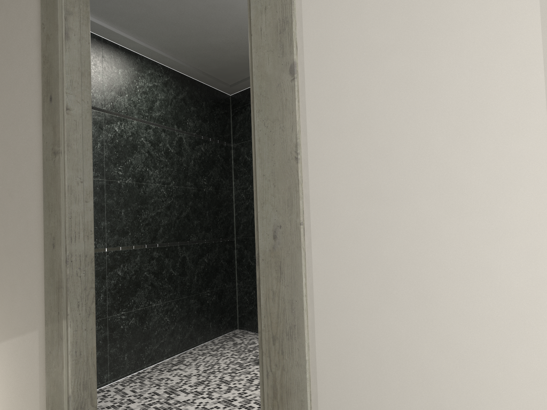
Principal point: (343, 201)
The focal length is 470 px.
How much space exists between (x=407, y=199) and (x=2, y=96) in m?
2.33

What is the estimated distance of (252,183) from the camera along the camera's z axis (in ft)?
17.4

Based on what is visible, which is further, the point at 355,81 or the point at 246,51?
the point at 246,51

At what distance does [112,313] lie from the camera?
376 centimetres

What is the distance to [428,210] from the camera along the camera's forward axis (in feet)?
4.70

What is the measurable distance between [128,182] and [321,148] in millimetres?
3026

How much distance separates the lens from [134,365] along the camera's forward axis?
12.9 feet

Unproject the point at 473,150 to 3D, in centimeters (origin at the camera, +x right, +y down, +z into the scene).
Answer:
(39, -15, 140)

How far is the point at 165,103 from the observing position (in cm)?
451

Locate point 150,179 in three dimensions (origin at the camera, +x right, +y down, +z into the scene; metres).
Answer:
(-1.76, -0.20, 4.26)

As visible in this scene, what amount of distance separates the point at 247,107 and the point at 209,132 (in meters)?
0.54

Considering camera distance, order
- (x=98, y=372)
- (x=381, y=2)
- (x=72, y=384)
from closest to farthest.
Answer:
1. (x=381, y=2)
2. (x=72, y=384)
3. (x=98, y=372)

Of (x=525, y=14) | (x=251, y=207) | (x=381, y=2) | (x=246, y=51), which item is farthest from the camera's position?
(x=251, y=207)

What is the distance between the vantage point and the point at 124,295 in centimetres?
389

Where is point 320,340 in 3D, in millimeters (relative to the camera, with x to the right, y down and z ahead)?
(-75, 457, 1528)

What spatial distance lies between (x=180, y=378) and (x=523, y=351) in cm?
321

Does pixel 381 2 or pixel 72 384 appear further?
pixel 72 384

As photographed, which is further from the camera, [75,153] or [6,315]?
[6,315]

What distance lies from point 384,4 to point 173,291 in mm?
3770

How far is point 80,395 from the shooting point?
7.17ft

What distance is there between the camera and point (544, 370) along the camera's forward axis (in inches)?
51.8

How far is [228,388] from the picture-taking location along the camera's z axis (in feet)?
11.4

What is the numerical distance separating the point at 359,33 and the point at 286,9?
29 centimetres
